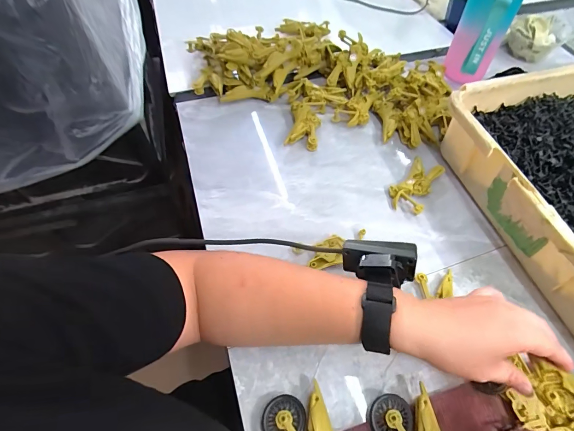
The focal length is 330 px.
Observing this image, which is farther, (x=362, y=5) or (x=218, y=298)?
(x=362, y=5)

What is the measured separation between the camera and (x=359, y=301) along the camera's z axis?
26.7 centimetres

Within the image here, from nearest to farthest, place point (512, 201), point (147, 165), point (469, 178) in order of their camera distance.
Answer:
point (512, 201)
point (469, 178)
point (147, 165)

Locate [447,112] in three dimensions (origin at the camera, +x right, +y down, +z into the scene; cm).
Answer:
(25.9, -16.7, 49.8)

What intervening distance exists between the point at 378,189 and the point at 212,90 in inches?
12.84

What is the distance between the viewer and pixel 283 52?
0.521 metres

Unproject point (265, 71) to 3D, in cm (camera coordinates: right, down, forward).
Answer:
(-3.1, -22.9, 52.2)

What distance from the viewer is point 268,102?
55.0 cm

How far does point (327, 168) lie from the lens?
1.555ft

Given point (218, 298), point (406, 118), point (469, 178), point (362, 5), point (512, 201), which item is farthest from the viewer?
point (362, 5)

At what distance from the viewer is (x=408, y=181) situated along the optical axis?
0.438 meters

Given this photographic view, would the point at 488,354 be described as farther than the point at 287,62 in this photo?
No

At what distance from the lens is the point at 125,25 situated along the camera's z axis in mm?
537

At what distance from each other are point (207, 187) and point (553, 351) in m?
0.413

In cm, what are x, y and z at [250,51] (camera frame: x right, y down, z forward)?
(-5.6, -26.5, 53.5)

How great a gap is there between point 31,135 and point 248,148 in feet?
0.901

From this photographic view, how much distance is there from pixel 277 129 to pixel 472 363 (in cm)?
40.0

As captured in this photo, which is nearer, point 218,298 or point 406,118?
point 218,298

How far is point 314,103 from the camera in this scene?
20.71 inches

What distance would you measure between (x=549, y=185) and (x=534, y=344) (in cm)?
26.4

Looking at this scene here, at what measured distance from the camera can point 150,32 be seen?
776 millimetres

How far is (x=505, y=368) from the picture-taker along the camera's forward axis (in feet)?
0.824

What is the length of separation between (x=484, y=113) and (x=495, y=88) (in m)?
0.036
